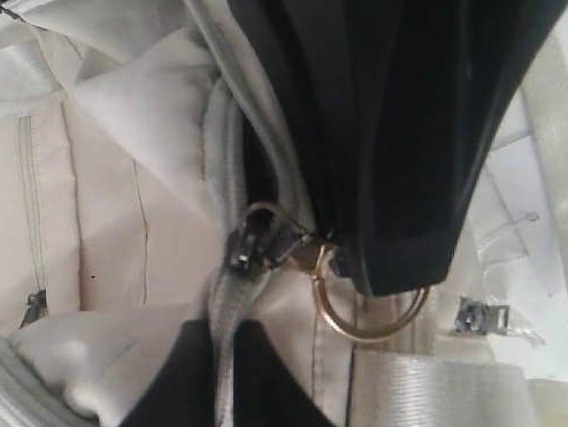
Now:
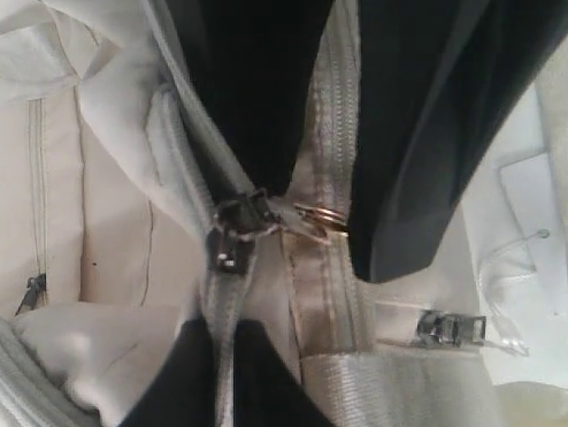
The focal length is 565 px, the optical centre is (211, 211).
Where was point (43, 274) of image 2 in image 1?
[42, 290]
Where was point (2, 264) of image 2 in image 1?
[3, 283]
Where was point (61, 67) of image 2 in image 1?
[47, 83]
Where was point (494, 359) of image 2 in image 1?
[493, 344]
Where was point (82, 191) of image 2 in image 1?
[77, 205]
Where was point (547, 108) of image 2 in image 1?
[528, 93]
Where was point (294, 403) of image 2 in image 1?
on the gripper
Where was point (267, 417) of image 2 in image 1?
on the gripper
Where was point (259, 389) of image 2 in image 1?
on the gripper
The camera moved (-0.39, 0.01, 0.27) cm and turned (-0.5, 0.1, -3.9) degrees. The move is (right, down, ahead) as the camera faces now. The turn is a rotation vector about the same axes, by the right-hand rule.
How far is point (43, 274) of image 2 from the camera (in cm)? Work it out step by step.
Match in image 1: (42, 290)
Lens distortion: small
Without the rotation = (42, 290) rotated by (0.5, -0.1, 3.9) degrees = (36, 273)
Disparity in x = 36 - 43 = -7 px, too small to triangulate
Depth ~ 37.3 cm
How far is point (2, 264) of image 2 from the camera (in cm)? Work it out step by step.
Match in image 1: (3, 283)
Lens distortion: small
Without the rotation = (3, 283) rotated by (0.5, -0.1, 3.9) degrees = (-2, 264)
Disparity in x = -2 - 2 = -4 px, too small to triangulate
Depth ~ 39.8 cm
